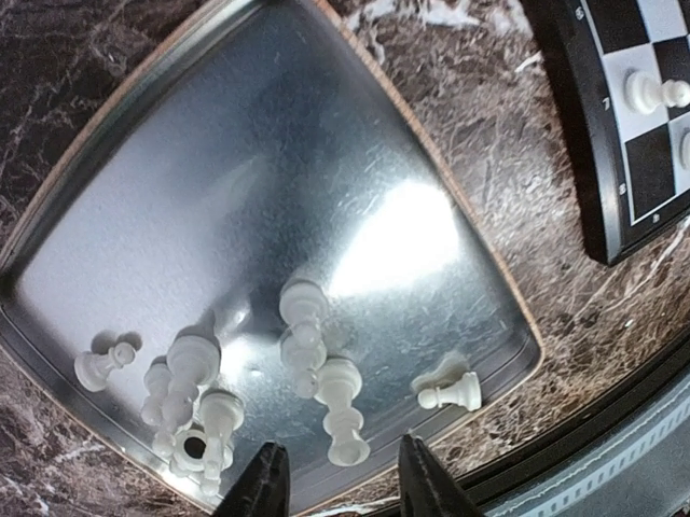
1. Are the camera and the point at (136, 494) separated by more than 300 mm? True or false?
False.
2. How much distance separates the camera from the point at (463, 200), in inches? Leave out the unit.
4.0
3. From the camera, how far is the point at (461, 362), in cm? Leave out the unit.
13.9
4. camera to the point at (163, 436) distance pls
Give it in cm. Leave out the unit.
11.6
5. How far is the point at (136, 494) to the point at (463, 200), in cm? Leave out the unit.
21.5
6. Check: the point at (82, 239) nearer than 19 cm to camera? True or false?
True.
